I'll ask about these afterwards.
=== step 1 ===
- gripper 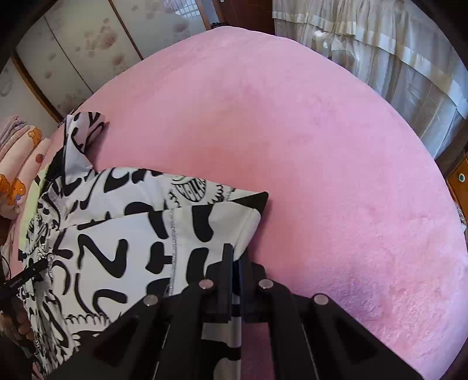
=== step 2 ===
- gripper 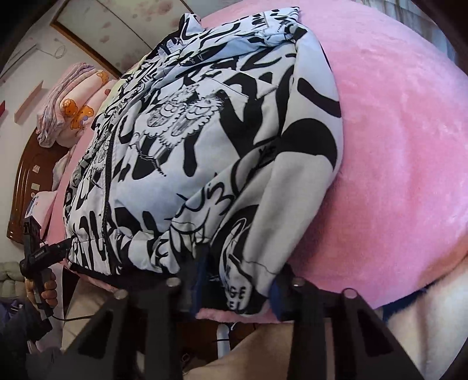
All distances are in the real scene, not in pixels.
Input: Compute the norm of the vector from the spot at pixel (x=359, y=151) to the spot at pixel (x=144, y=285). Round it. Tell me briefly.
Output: Around 19 cm, point to point.
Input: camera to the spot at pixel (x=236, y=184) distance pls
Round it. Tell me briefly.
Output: Close to 10 cm.
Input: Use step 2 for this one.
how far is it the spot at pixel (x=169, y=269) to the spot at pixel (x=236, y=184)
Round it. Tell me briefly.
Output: Close to 8 cm.
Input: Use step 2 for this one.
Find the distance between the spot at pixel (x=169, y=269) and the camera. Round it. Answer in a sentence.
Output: I'd say 11 cm.
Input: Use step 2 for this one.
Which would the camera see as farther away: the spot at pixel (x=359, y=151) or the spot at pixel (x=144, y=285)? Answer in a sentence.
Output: It would be the spot at pixel (x=144, y=285).
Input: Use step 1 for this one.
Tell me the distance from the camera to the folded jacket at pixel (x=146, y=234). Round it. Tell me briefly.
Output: 14 cm.
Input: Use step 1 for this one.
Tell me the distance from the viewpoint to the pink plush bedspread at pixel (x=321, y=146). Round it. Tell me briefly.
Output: Approximately 14 cm.
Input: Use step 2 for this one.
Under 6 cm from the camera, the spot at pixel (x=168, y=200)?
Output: no
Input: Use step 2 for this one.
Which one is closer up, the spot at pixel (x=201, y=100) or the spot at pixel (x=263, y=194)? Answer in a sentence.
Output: The spot at pixel (x=263, y=194) is in front.
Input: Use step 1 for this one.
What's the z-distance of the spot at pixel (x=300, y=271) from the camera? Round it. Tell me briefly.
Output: 10 cm, roughly.
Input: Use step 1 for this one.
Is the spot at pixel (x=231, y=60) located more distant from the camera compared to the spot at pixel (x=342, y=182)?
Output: yes
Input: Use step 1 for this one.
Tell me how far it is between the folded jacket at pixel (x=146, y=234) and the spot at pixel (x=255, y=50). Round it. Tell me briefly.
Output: Approximately 40 cm.
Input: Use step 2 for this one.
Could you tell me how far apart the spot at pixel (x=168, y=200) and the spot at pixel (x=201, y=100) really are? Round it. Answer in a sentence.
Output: I get 10 cm.
